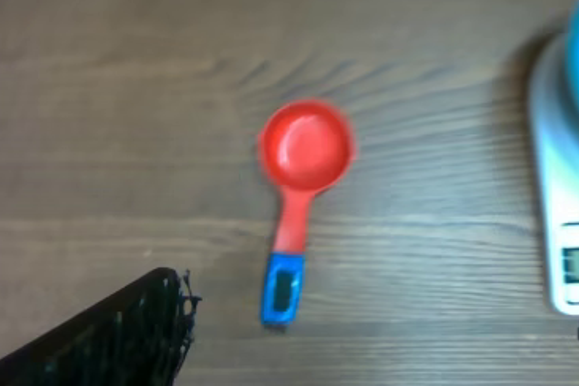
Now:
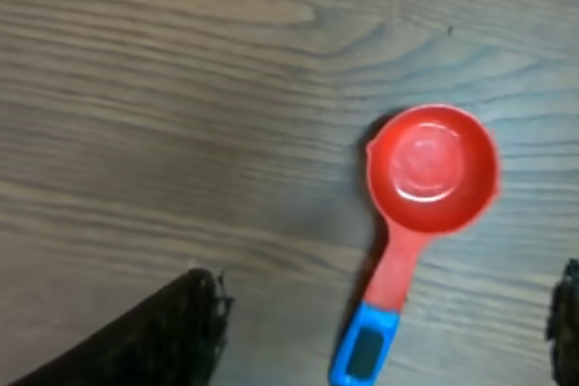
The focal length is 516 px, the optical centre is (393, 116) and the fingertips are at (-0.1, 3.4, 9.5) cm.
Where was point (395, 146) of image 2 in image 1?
[280, 138]
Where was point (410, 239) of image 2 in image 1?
[300, 198]
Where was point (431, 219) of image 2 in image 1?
[311, 180]
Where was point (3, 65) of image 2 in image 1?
out of view
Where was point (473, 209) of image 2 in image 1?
[340, 168]
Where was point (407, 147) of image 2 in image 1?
[289, 137]
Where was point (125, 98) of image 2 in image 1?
[90, 145]
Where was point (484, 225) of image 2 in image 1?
[362, 185]
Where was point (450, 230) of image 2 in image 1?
[326, 185]
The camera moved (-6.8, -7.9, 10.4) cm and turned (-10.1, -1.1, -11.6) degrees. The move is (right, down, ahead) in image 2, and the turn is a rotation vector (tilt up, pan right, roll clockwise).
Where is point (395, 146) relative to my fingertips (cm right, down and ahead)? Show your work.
Same point in image 1: (280, 138)
Lens distortion: small
Without the rotation = (280, 138) rotated by (10.1, 1.1, 11.6) degrees = (296, 25)
Disparity in y = 25 - 146 = -121 px
Pixels from centre = 25 - 116 = -91 px
Depth = (focal length * move down - pixels from centre * move ahead) / disparity = (516 * (-7.9) - (-91) * 10.4) / (-121) = (-4076.4 - (-946.4)) / (-121) = -3130 / (-121) = 25.9 cm
Right of the camera = (x - centre x) * depth / focal length = (395 - 393) * 25.9 / 516 = 0.1 cm
Down from the camera = (y - centre y) * depth / focal length = (146 - 116) * 25.9 / 516 = 1.5 cm
Offset = (right, down, depth) - fingertips = (0.1, 1.5, 25.9) - (-0.1, 3.4, 9.5) = (0.2, -1.9, 16.4) cm
Between the fingers? no
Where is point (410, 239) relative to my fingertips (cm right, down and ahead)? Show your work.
Same point in image 1: (300, 198)
Lens distortion: small
Without the rotation = (300, 198) rotated by (10.1, 1.1, 11.6) degrees = (306, 88)
Disparity in y = 88 - 239 = -151 px
Pixels from centre = 88 - 116 = -28 px
Depth = (focal length * move down - pixels from centre * move ahead) / disparity = (516 * (-7.9) - (-28) * 10.4) / (-151) = (-4076.4 - (-291.2)) / (-151) = -3785.2 / (-151) = 25.1 cm
Right of the camera = (x - centre x) * depth / focal length = (410 - 393) * 25.1 / 516 = 0.8 cm
Down from the camera = (y - centre y) * depth / focal length = (239 - 116) * 25.1 / 516 = 6.0 cm
Offset = (right, down, depth) - fingertips = (0.8, 6.0, 25.1) - (-0.1, 3.4, 9.5) = (0.9, 2.6, 15.6) cm
Between the fingers? no
